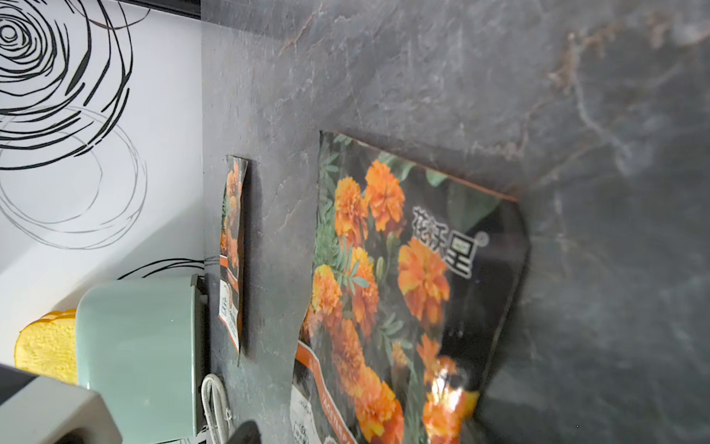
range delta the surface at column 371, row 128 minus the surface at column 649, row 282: 8 cm
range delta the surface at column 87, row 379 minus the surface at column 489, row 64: 40 cm
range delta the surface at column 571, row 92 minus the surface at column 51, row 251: -49 cm
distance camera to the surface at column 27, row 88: 53 cm
